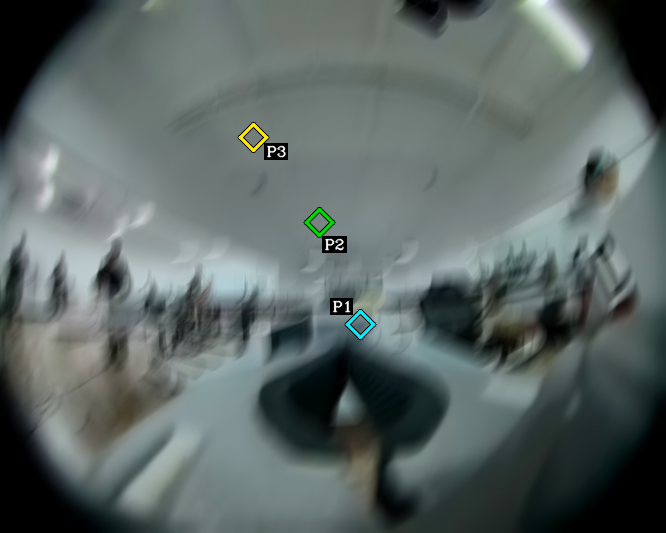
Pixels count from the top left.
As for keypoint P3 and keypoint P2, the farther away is keypoint P2.
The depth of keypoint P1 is 0.9 metres.
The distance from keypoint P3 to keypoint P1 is 3.1 metres.
